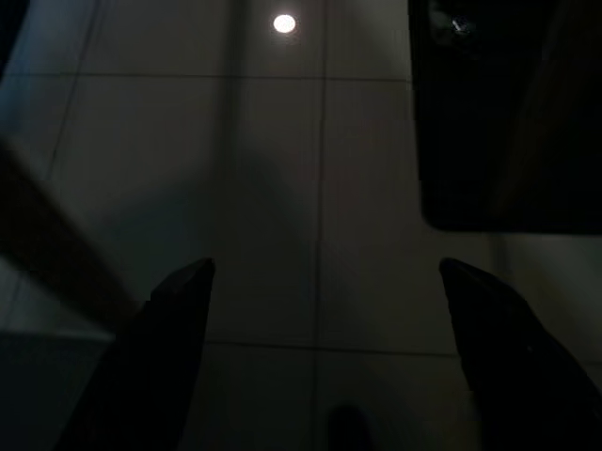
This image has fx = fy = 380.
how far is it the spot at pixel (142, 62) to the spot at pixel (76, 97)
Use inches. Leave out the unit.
6.6
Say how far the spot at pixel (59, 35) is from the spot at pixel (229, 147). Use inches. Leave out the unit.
20.7
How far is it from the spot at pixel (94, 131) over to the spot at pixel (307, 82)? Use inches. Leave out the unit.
19.2
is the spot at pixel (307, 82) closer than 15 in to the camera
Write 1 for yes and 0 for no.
0
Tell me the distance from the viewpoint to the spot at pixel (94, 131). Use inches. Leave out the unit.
32.5
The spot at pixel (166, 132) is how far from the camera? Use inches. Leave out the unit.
32.5
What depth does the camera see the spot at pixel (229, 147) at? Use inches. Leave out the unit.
32.1
